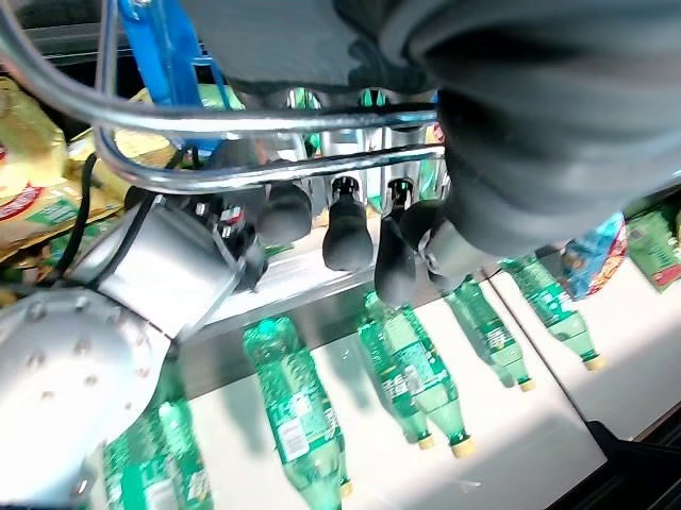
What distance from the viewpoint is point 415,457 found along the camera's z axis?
19.68 inches

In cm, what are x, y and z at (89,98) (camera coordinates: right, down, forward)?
(-5.5, -3.8, 7.1)

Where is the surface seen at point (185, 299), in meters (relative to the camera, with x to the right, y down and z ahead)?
(-0.073, 0.011, 0.150)

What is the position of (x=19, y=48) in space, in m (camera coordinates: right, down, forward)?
(-0.066, -0.045, 0.065)

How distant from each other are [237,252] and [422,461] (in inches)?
18.46

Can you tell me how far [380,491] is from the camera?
479 millimetres

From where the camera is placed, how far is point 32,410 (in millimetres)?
111

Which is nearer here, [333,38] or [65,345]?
[333,38]

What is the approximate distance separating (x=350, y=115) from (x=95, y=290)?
12.3cm

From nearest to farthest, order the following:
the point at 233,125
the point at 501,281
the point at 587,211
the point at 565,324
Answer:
the point at 587,211 < the point at 233,125 < the point at 565,324 < the point at 501,281

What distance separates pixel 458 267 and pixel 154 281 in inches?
4.89

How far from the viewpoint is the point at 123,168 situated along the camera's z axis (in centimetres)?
9.9

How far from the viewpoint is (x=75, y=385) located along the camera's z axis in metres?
0.119

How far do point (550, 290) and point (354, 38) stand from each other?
53.9 cm

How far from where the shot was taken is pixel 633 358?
25.11 inches

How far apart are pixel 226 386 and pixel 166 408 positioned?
96 millimetres

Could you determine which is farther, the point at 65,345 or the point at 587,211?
the point at 65,345

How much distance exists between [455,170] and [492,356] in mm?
553

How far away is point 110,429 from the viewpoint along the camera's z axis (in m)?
0.133

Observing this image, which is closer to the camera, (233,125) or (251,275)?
(233,125)

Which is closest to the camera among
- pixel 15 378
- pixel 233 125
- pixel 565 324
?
pixel 233 125

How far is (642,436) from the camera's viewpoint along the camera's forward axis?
583mm

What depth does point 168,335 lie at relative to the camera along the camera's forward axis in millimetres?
151
